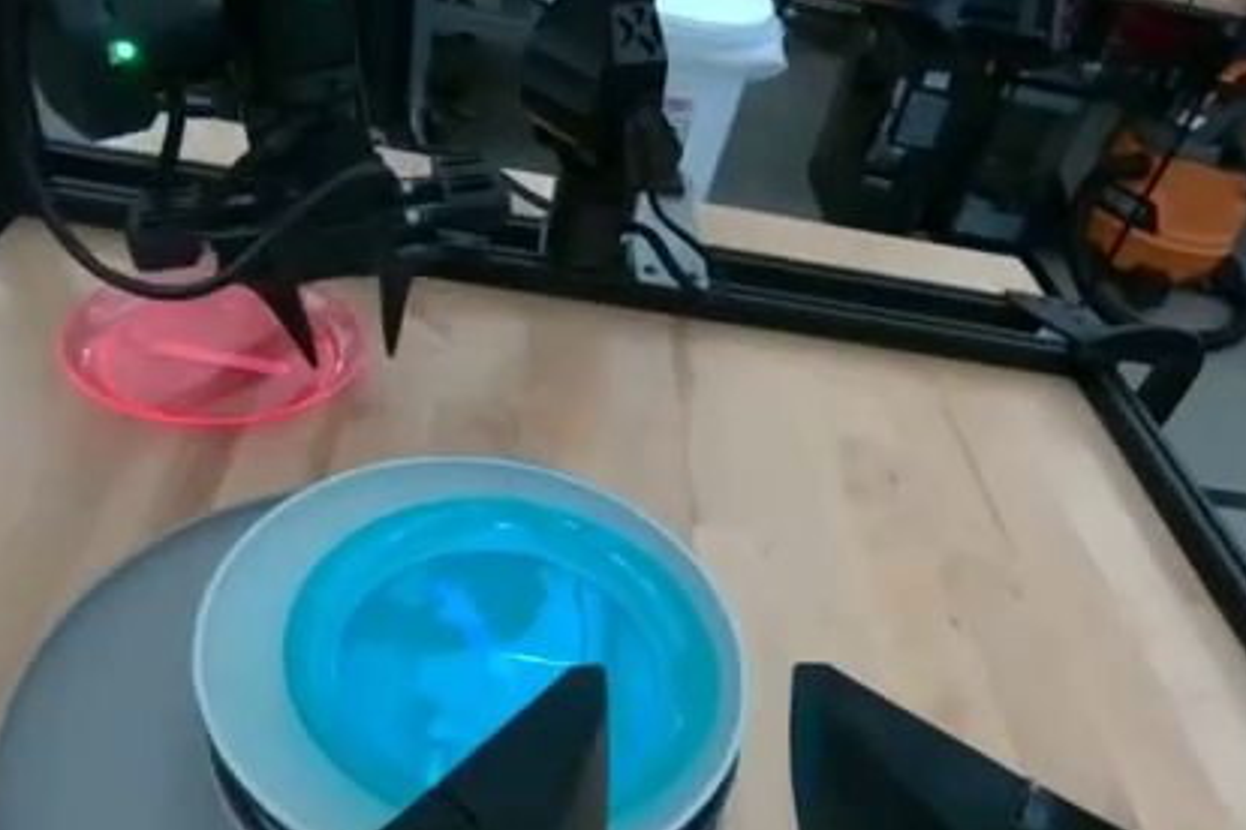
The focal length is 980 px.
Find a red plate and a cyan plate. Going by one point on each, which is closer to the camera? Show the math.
Red plate: at (212, 353), depth ≈ 52.4 cm
Cyan plate: at (501, 633), depth ≈ 37.2 cm
Comparison: 37.2 < 52.4
Closer: cyan plate
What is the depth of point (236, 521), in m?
0.424
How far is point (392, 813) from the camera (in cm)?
29.5
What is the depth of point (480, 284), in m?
0.625
